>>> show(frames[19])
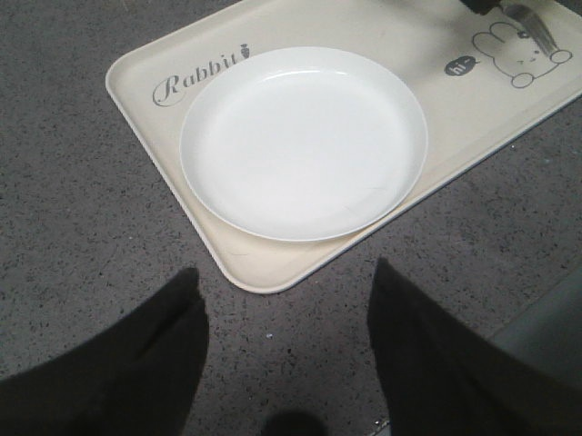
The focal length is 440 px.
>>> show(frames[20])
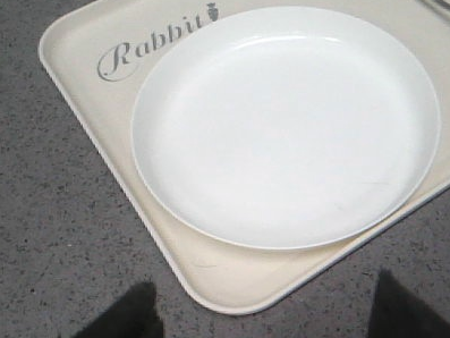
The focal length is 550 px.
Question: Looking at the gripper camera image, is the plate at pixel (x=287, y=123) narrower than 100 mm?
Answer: no

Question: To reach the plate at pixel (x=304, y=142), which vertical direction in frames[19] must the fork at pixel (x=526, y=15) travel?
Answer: down

